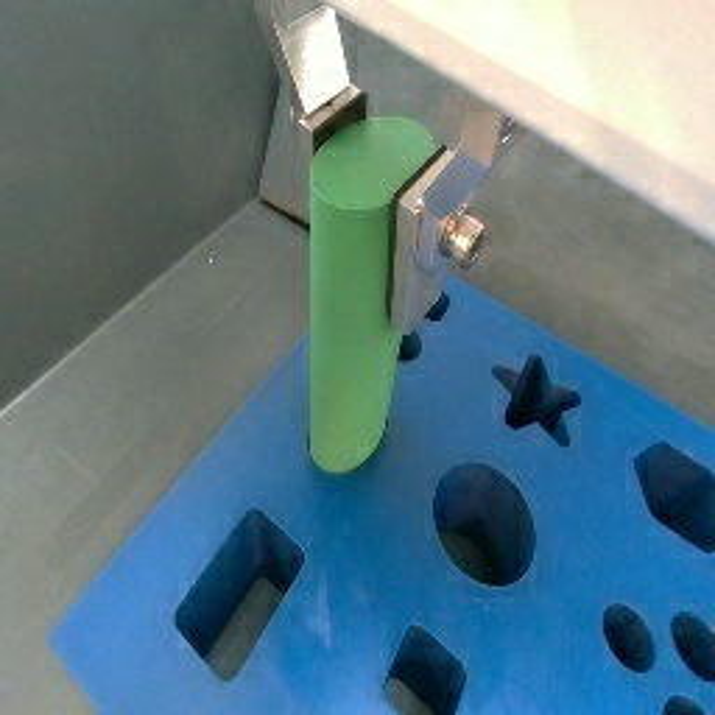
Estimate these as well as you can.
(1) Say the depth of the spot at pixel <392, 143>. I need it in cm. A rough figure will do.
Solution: 13
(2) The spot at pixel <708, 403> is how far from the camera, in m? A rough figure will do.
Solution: 0.26
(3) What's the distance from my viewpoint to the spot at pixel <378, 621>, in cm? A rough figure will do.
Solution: 16
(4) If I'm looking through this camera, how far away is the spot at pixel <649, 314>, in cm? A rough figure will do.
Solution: 27
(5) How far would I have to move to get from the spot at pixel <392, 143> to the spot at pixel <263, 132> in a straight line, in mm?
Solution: 288
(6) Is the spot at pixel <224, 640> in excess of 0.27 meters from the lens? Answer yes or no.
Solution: no
